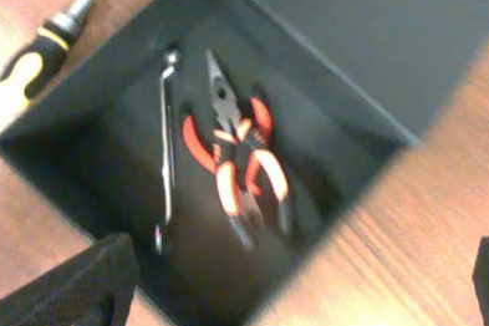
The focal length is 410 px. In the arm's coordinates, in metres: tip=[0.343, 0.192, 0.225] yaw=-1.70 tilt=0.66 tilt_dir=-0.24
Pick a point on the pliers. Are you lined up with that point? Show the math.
Pliers: pixel (243, 154)
Spot straight below the gripper: (279, 217)
Error right in the picture: about -0.029 m
Error up in the picture: about 0.048 m
Picture right, in the arm's axes = (cos(yaw), sin(yaw)) = (cos(-1.70), sin(-1.70)) = (-0.129, -0.992)
Picture up, in the arm's axes = (-sin(yaw), cos(yaw)) = (0.992, -0.129)
Move = error right * picture right + error up * picture up = -0.029 * (-0.129, -0.992) + 0.048 * (0.992, -0.129) = (0.051, 0.023) m
New position = tip + move = (0.343, 0.192) + (0.051, 0.023) = (0.394, 0.215) m
Distance to move = sqrt(0.051^2 + 0.023^2) = 0.056 m
Lined up (within 0.02 m)? 0.056 >= 0.02, so no
